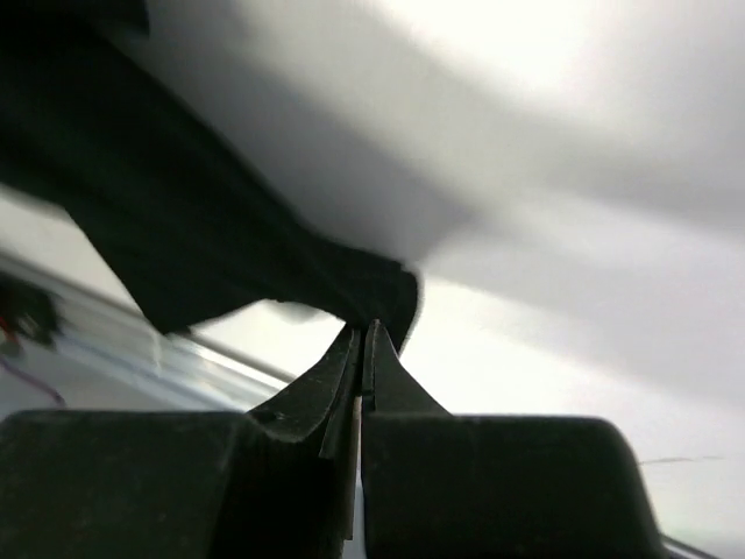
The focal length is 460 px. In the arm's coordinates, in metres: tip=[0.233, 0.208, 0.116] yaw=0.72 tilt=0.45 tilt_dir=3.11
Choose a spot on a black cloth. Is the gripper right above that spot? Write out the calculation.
Black cloth: at (184, 221)
Going straight down, the gripper lands at: (442, 208)
Offset right in the picture ≈ -0.143 m
Offset up in the picture ≈ -0.017 m
Picture right, in the arm's axes = (cos(yaw), sin(yaw)) = (cos(0.72), sin(0.72)) = (0.752, 0.659)
Picture up, in the arm's axes = (-sin(yaw), cos(yaw)) = (-0.659, 0.752)
Move = offset right × picture right + offset up × picture up = -0.143 × (0.752, 0.659) + (-0.017) × (-0.659, 0.752) = (-0.096, -0.107) m
Goal = tip + move = (0.233, 0.208) + (-0.096, -0.107) = (0.137, 0.101) m
Length of the move = √((-0.096)² + (-0.107)²) = 0.144 m
Lined up (within 0.02 m)? 0.144 ≥ 0.02, so no
